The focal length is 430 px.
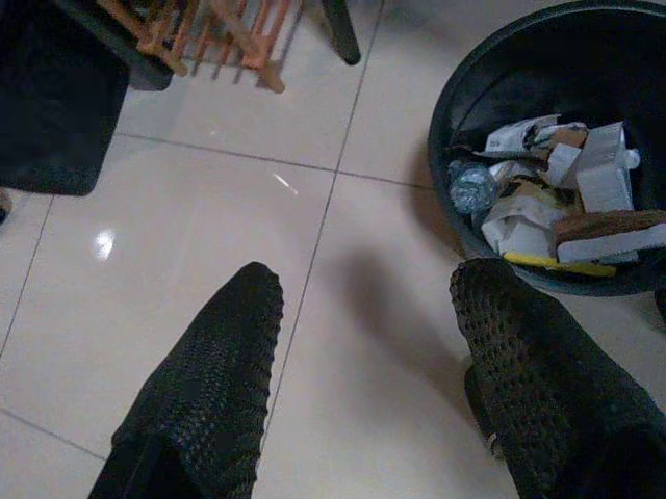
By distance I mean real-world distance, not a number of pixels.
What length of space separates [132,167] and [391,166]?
51.4 cm

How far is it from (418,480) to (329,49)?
70.6cm

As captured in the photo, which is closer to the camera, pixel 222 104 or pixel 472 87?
pixel 472 87

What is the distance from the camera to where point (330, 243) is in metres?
0.694

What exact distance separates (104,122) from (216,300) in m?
0.892

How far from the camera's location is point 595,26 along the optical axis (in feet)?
1.311

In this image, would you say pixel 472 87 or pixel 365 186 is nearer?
pixel 472 87

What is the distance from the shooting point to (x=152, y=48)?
2.417ft

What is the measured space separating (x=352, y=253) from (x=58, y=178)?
22.93 inches

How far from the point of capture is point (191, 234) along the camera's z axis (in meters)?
0.773

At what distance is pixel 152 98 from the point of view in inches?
32.93

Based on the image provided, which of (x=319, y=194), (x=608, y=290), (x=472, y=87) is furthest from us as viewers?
(x=319, y=194)

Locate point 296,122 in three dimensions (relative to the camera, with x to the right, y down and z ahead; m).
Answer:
(-0.070, -0.223, 0.744)

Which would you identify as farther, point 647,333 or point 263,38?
point 263,38

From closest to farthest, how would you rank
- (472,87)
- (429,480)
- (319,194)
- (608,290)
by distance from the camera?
1. (608,290)
2. (472,87)
3. (429,480)
4. (319,194)

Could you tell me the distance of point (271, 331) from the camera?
0.282 feet

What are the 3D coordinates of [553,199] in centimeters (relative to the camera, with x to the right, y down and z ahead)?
(23.8, -5.5, 46.2)

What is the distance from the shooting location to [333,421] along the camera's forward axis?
64.9 centimetres

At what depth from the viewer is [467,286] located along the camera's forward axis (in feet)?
0.312

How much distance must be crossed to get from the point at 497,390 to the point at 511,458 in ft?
0.039

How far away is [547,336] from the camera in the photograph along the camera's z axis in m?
0.068

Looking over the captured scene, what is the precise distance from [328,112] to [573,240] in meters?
0.454

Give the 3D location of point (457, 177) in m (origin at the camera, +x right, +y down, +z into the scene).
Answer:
(0.147, -0.087, 0.510)
